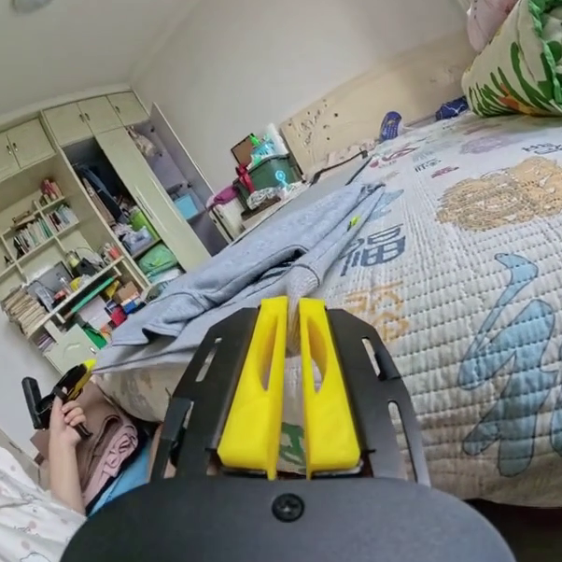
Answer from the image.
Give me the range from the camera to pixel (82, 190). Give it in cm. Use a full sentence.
Pixel (82, 190) is at a depth of 245.4 cm.
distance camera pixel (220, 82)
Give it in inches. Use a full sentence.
Pixel (220, 82) lies at roughly 103.4 in from the camera.
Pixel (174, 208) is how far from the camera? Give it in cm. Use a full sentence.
From where the picture was taken, pixel (174, 208) is about 330.5 cm away.
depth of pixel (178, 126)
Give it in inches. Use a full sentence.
Measured from the camera, pixel (178, 126) is 123.3 in away.
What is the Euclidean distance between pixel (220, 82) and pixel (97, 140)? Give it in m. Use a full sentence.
The real-world distance between pixel (220, 82) and pixel (97, 140) is approximately 1.643 m.
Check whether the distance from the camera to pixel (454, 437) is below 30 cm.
yes
